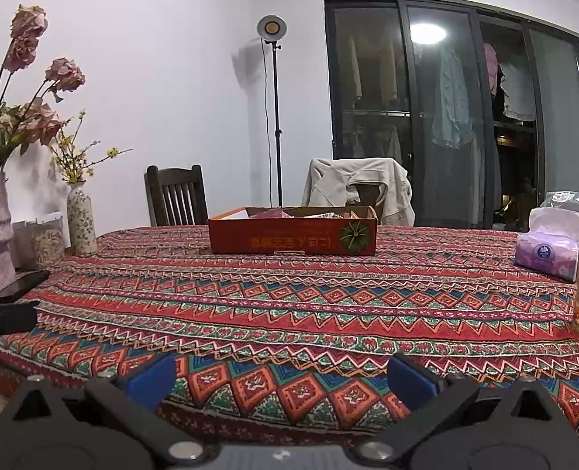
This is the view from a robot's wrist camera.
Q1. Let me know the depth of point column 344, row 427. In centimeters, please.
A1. I'd estimate 17.8cm.

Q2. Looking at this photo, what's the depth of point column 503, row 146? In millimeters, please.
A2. The camera is 2926mm from point column 503, row 146.

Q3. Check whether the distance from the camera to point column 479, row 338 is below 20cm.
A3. No

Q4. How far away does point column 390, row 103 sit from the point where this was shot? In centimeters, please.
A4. The camera is 227.8cm from point column 390, row 103.

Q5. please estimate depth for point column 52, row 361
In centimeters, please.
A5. I'd estimate 23.8cm.

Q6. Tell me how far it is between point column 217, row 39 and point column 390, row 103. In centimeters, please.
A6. Straight line: 133.7cm.

